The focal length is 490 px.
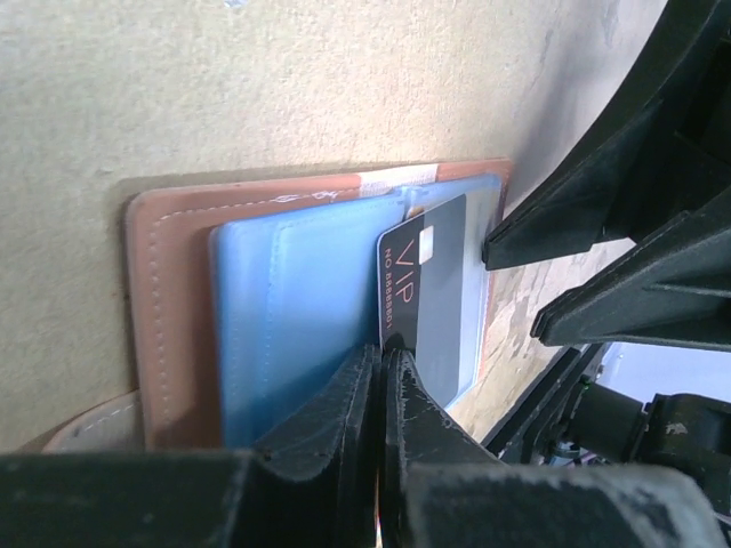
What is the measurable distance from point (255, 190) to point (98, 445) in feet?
0.198

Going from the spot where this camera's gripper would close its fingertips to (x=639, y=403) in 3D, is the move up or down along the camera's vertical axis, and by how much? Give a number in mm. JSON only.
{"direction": "down", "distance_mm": 94}

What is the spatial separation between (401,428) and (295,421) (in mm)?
19

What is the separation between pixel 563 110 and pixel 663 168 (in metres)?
0.066

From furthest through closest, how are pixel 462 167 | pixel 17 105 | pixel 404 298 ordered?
pixel 462 167, pixel 404 298, pixel 17 105

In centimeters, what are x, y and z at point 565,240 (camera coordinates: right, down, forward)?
(8.4, -1.4, 19.9)

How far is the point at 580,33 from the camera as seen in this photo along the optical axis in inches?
8.87

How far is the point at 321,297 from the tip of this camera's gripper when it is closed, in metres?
0.035

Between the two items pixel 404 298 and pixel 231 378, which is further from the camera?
pixel 404 298

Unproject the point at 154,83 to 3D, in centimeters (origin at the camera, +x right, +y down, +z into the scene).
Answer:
(-3.6, -3.3, 8.8)

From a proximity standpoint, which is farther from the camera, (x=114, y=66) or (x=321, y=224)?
(x=321, y=224)

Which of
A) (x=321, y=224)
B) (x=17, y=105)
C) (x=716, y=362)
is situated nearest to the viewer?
(x=17, y=105)

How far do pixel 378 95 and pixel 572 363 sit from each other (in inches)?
15.31

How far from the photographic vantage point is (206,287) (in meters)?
0.108

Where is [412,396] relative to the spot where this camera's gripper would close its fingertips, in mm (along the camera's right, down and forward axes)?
(4, 0, -49)

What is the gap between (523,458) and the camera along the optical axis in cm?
39.3

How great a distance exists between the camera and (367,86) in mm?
128

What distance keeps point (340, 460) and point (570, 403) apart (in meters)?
0.420

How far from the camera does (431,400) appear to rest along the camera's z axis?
0.322ft

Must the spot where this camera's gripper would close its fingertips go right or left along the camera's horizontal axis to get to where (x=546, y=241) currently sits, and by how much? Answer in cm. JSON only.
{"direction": "right", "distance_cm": 6.8}

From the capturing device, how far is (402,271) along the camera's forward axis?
145 millimetres

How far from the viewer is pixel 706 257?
5.95 inches

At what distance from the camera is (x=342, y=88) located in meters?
0.121

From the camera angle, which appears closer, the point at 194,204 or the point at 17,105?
the point at 17,105

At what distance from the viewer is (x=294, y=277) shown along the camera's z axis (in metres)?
0.116

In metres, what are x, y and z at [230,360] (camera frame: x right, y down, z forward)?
(-0.029, 0.019, 0.108)

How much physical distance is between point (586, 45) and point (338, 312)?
200 millimetres
